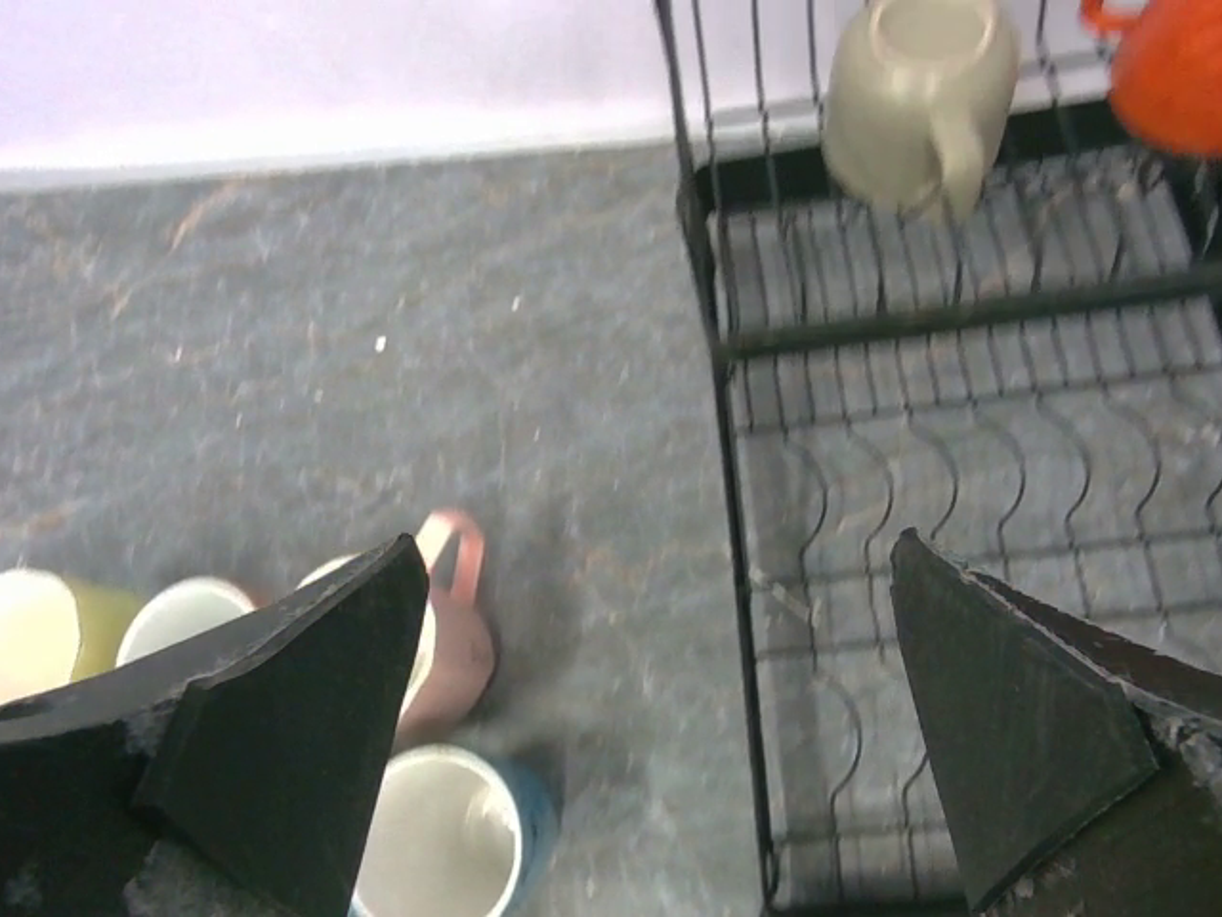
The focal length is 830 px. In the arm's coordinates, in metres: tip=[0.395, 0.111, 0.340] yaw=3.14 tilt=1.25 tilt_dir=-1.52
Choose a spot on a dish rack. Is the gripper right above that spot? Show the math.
Dish rack: pixel (1014, 381)
Going straight down, the gripper lands at: (754, 690)
Offset right in the picture ≈ 0.152 m
Offset up in the picture ≈ 0.166 m
Picture right, in the arm's axes = (cos(yaw), sin(yaw)) = (cos(3.14), sin(3.14)) = (-1.000, 0.002)
Picture up, in the arm's axes = (-sin(yaw), cos(yaw)) = (-0.002, -1.000)
Move = offset right * picture right + offset up * picture up = 0.152 * (-1.000, 0.002) + 0.166 * (-0.002, -1.000) = (-0.152, -0.166) m
Target = tip + move = (0.395, 0.111) + (-0.152, -0.166) = (0.243, -0.055) m
Length of the move = sqrt((-0.152)^2 + (-0.166)^2) = 0.225 m
Lined up (within 0.02 m)? 0.225 >= 0.02, so no
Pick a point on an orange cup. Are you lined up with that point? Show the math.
Orange cup: pixel (1217, 62)
Going straight down, the gripper lands at: (754, 690)
Offset right in the picture ≈ 0.171 m
Offset up in the picture ≈ 0.179 m
Picture right, in the arm's axes = (cos(yaw), sin(yaw)) = (cos(3.14), sin(3.14)) = (-1.000, 0.002)
Picture up, in the arm's axes = (-sin(yaw), cos(yaw)) = (-0.002, -1.000)
Move = offset right * picture right + offset up * picture up = 0.171 * (-1.000, 0.002) + 0.179 * (-0.002, -1.000) = (-0.171, -0.179) m
Target = tip + move = (0.395, 0.111) + (-0.171, -0.179) = (0.224, -0.068) m
Length of the move = sqrt((-0.171)^2 + (-0.179)^2) = 0.248 m
Lined up (within 0.02 m)? 0.248 >= 0.02, so no
